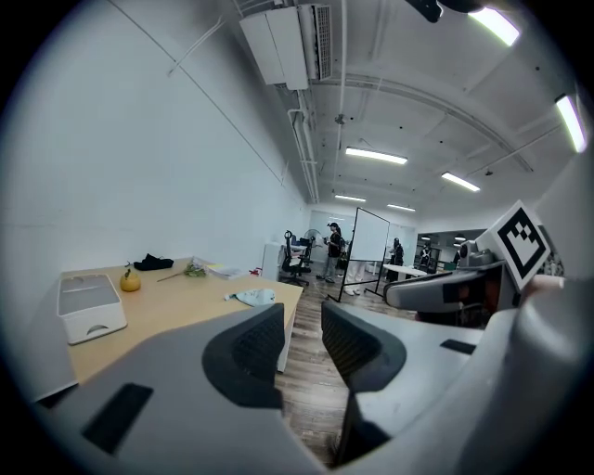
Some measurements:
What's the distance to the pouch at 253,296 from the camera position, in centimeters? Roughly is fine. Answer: 60 cm
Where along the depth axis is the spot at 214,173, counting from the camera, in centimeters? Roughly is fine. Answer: 116 cm
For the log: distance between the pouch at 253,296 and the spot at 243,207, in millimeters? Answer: 1444 mm
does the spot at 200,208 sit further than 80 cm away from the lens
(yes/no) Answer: yes
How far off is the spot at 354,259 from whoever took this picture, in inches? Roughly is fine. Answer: 90 in
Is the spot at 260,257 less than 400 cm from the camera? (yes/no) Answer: yes
